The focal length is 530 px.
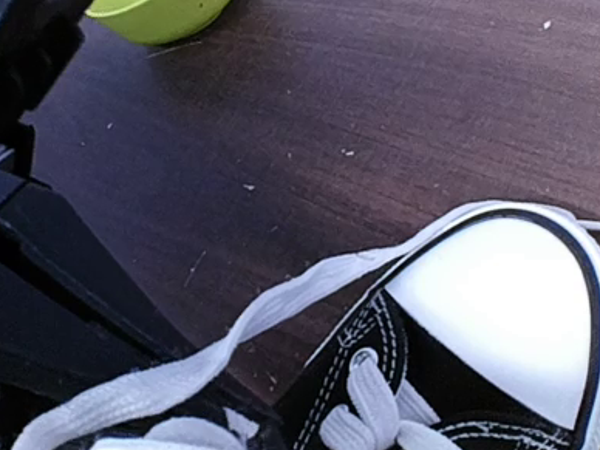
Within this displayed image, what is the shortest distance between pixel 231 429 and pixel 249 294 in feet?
0.358

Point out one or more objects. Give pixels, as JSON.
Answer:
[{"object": "lace", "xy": [243, 330]}]

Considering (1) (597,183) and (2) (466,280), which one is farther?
(1) (597,183)

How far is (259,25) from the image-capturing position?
29.5 centimetres

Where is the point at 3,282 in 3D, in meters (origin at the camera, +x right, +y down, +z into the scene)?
(-0.055, 0.012, 0.088)

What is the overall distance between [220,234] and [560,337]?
0.150 meters

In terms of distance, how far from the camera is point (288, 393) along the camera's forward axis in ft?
0.488

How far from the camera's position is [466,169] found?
0.656 feet

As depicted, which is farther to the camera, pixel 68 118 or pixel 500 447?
pixel 68 118

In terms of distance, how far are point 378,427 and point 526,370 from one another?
0.040 m

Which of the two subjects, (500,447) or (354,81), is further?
(354,81)

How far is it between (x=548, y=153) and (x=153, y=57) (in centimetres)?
24.8

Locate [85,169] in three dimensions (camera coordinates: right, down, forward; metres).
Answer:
(-0.126, -0.031, 0.291)

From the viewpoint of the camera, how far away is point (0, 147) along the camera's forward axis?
119 mm

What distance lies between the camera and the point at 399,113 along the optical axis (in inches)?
8.85

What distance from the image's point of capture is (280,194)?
0.228 metres

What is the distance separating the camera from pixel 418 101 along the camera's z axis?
224 mm

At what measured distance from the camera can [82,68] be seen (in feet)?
1.156
